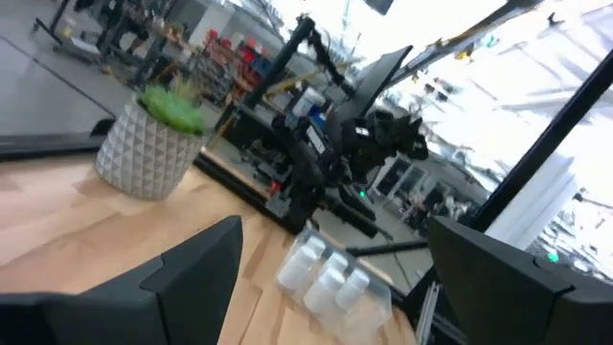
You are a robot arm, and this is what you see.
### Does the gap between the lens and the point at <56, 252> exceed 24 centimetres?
yes

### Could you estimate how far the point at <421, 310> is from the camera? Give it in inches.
30.9 inches

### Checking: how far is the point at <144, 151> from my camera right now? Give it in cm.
48.1 centimetres

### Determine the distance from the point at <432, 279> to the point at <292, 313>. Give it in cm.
45.6 centimetres

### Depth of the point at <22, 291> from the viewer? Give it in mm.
281 millimetres

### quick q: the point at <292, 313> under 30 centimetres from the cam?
no

